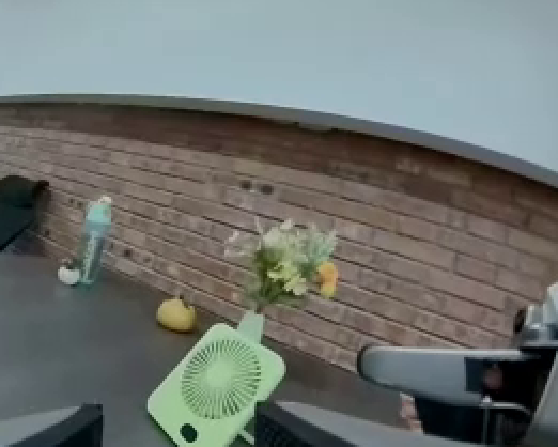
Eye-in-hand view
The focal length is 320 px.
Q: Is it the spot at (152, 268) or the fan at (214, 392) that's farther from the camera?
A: the spot at (152, 268)
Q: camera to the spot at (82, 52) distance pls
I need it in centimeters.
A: 121.3 centimeters
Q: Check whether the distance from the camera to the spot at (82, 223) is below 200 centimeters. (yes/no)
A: yes
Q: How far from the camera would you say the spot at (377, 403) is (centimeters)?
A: 72.7 centimeters
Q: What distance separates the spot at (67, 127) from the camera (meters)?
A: 1.338 meters
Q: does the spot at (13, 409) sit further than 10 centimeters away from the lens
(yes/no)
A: yes
